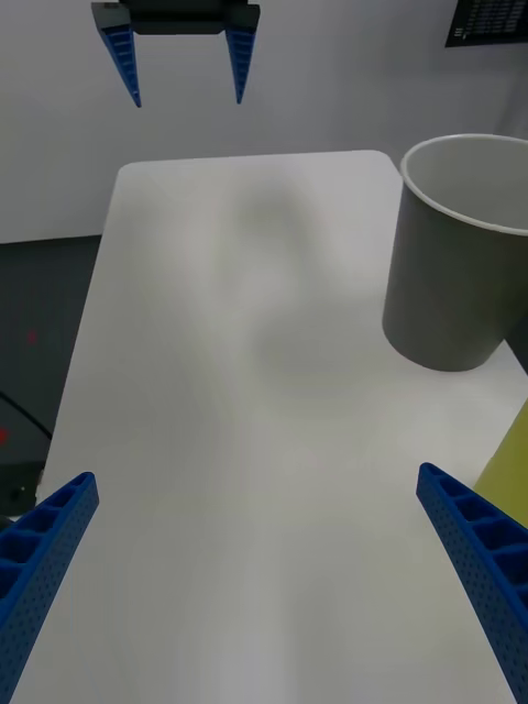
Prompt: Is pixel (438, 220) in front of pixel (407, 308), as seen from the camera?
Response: yes

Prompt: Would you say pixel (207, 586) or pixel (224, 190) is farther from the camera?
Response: pixel (224, 190)

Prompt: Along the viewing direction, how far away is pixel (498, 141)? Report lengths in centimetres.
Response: 50.7 cm

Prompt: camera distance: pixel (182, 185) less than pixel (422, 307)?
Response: no

